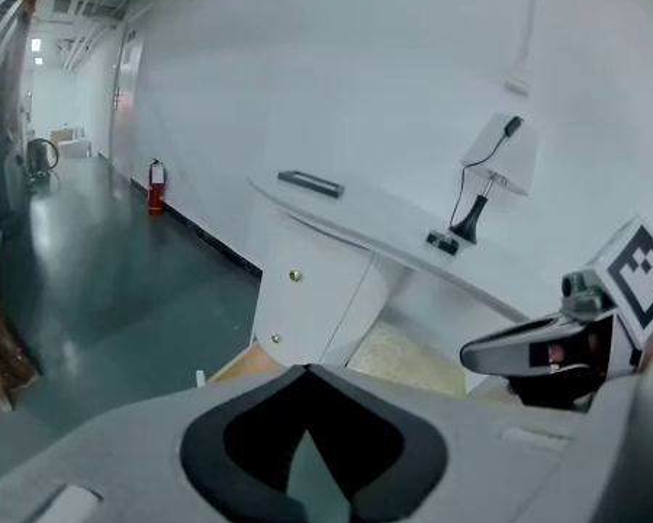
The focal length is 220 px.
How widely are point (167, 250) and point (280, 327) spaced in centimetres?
121.0

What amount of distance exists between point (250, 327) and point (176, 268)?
0.64 metres

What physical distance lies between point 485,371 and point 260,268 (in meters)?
1.27

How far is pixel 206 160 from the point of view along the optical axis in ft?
4.08

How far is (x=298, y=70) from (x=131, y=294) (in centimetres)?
138.5

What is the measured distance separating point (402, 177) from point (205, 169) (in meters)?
1.23

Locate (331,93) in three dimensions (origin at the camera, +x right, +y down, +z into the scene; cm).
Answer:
(3.1, -70.7, 79.5)

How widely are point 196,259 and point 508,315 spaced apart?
1.54 m

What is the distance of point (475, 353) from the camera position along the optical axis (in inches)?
6.53

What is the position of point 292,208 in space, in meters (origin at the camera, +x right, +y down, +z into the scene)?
(-0.056, -0.088, 0.355)

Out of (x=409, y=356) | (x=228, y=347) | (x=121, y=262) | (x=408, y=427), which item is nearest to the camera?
(x=408, y=427)

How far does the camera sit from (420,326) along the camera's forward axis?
36.54 inches

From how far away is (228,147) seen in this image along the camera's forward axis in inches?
44.42

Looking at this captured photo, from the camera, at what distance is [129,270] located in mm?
1012

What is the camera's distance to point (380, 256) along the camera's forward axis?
0.45m

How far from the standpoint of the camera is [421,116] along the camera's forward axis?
690mm

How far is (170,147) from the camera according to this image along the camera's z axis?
4.577ft

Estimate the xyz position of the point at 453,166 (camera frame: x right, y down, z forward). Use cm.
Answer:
(45.8, -33.8, 70.0)

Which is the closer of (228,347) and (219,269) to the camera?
(228,347)

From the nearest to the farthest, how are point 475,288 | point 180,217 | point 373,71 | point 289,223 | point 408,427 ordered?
point 408,427, point 475,288, point 289,223, point 373,71, point 180,217

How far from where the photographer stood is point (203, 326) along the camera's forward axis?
0.94 metres

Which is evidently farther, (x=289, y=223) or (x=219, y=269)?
(x=219, y=269)

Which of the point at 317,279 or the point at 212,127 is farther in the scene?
the point at 212,127
